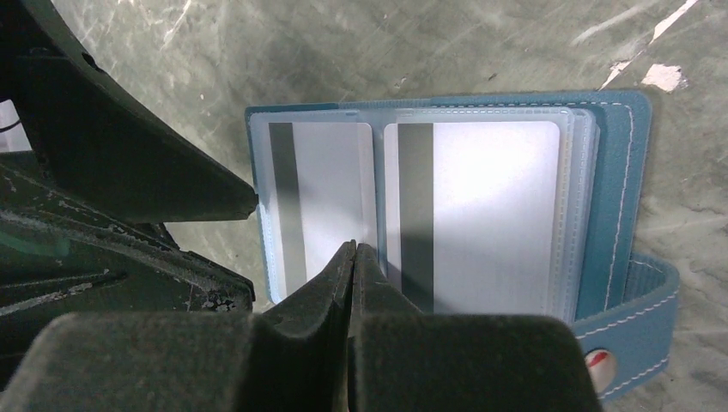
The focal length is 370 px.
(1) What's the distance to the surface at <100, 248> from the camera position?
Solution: It's 0.090 meters away.
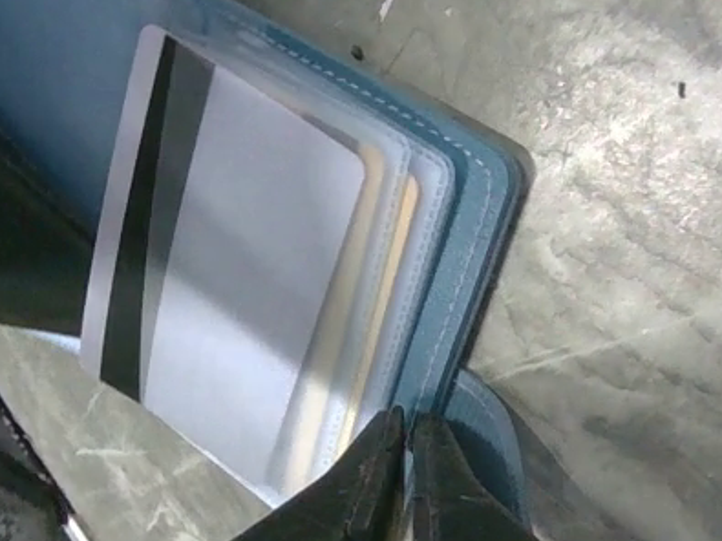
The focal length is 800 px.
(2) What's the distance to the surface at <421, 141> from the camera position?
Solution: It's 0.131 meters away.
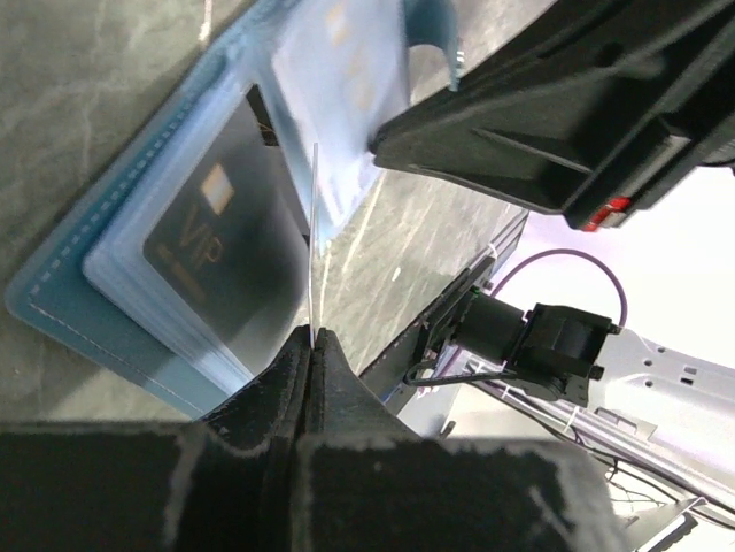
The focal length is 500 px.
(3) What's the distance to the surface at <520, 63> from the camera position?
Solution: It's 0.172 meters away.
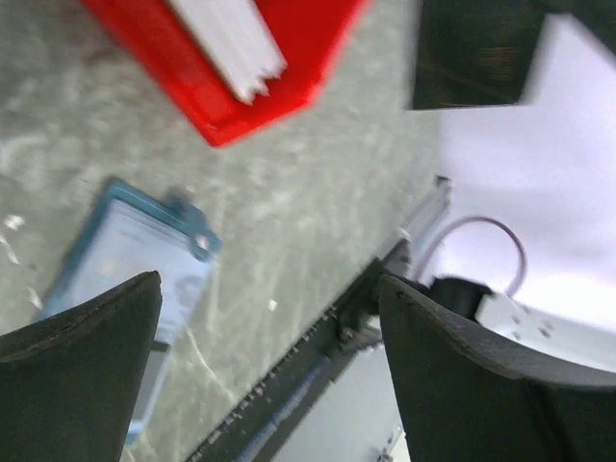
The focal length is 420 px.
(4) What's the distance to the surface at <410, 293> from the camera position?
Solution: It's 0.120 meters away.
